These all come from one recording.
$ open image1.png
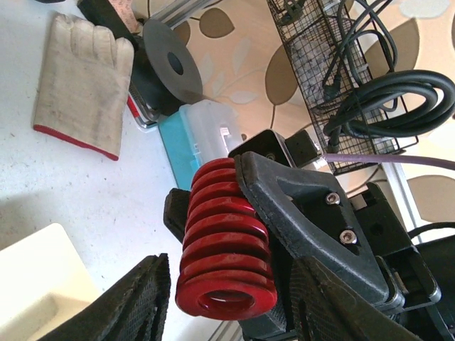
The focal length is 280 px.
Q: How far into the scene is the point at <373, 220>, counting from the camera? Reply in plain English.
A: The camera sees the point at <373, 220> at a depth of 140 millimeters.
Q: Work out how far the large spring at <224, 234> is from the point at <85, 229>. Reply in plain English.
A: distance from the large spring at <224, 234> to the point at <85, 229> is roughly 363 millimeters
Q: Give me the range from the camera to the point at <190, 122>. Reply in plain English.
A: The distance from the camera to the point at <190, 122> comes out to 558 millimeters.
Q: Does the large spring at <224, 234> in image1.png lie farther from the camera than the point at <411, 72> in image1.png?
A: no
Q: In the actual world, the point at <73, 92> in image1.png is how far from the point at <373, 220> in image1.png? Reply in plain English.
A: The vector from the point at <73, 92> in image1.png to the point at <373, 220> in image1.png has a length of 448 millimeters.
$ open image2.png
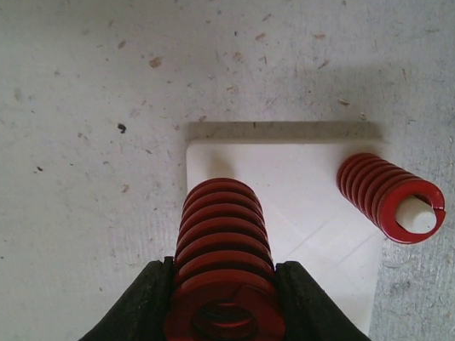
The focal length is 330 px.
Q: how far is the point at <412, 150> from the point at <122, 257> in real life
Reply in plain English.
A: The straight-line distance between the point at <122, 257> and the point at <412, 150> is 195 millimeters.
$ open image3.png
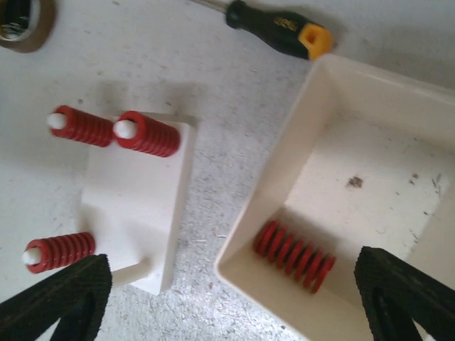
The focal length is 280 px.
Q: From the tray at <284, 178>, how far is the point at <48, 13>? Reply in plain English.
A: Going straight from the tray at <284, 178> to the point at <48, 13> covers 374 millimeters.
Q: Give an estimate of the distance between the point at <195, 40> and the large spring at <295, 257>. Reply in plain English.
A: In the real scene, the point at <195, 40> and the large spring at <295, 257> are separated by 219 millimeters, point to point.
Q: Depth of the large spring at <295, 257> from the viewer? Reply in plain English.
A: The estimated depth of the large spring at <295, 257> from the camera is 191 millimeters.
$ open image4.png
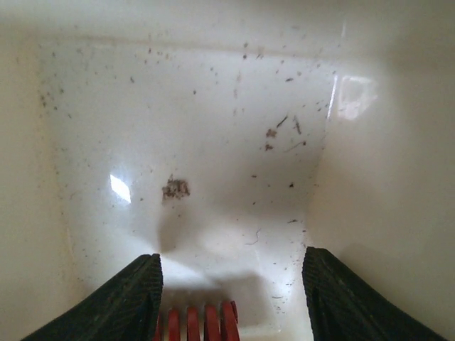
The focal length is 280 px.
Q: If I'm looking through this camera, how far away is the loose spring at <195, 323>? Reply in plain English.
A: The loose spring at <195, 323> is at a depth of 113 millimeters.
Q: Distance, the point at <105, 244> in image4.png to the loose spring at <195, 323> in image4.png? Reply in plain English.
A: In the real scene, the point at <105, 244> in image4.png and the loose spring at <195, 323> in image4.png are separated by 49 millimeters, point to point.
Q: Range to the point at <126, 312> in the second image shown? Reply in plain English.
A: The z-distance from the camera to the point at <126, 312> in the second image shown is 65 millimeters.
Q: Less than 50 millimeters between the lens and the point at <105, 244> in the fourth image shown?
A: no
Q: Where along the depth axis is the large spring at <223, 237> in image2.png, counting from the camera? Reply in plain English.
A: Along the camera's viewing axis, the large spring at <223, 237> in image2.png is 94 millimeters out.
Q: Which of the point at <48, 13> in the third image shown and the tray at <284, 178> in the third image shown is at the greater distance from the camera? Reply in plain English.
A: Comparing how far the point at <48, 13> in the third image shown and the tray at <284, 178> in the third image shown are from the camera, the farther is the point at <48, 13> in the third image shown.
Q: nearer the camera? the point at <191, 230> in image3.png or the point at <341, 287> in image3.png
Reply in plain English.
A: Of the two, the point at <191, 230> in image3.png and the point at <341, 287> in image3.png, the one nearest the camera is the point at <341, 287> in image3.png.
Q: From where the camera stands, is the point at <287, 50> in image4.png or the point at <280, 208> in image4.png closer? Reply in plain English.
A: Between the point at <287, 50> in image4.png and the point at <280, 208> in image4.png, the one more in the foreground is the point at <287, 50> in image4.png.
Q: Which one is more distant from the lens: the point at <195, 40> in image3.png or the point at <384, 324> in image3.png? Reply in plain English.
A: Of the point at <195, 40> in image3.png and the point at <384, 324> in image3.png, the one sitting further away is the point at <195, 40> in image3.png.
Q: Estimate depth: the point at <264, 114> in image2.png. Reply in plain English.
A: By my estimate, the point at <264, 114> in image2.png is 192 millimeters from the camera.
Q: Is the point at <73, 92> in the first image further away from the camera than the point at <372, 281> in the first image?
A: yes
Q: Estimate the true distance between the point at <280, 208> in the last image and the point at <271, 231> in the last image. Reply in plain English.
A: The distance from the point at <280, 208> in the last image to the point at <271, 231> in the last image is 11 millimeters.
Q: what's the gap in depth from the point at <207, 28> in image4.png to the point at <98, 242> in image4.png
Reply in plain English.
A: From the camera, the point at <98, 242> in image4.png is more distant than the point at <207, 28> in image4.png by 23 millimeters.
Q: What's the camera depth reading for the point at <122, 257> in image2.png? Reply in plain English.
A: The estimated depth of the point at <122, 257> in image2.png from the camera is 215 millimeters.
